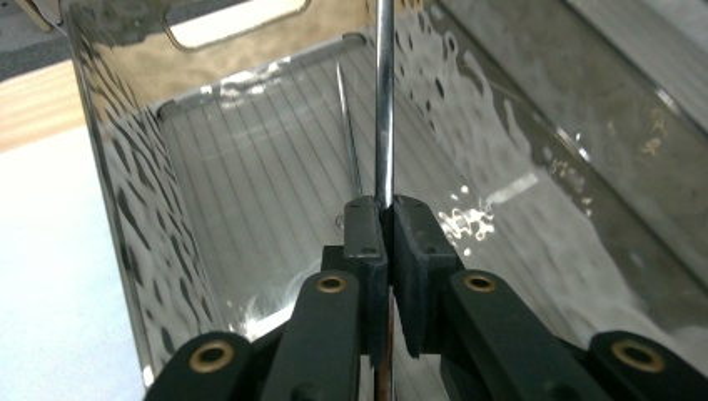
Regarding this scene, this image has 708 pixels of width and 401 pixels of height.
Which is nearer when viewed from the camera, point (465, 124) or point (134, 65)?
point (465, 124)

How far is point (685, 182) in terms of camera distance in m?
0.136

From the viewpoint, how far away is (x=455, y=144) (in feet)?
0.651

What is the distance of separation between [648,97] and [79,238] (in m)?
0.277

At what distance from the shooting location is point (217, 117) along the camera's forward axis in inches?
9.01

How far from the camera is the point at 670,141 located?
13.6 centimetres

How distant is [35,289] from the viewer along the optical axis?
0.186 m

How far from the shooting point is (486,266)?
18.3 cm

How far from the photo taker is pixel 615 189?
11.9 cm

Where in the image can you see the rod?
(384, 101)

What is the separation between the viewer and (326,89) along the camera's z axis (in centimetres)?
23.5

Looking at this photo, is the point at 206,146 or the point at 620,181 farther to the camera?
the point at 206,146

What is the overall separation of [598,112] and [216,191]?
19.6 centimetres

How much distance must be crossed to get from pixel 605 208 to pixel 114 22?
0.770ft

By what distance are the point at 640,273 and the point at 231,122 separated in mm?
216

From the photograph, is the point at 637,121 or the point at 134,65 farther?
the point at 134,65

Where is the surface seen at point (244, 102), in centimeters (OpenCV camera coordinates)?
(-7.1, -6.3, 23.3)

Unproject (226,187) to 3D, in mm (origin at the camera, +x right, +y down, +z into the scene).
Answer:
(-73, -8, 207)
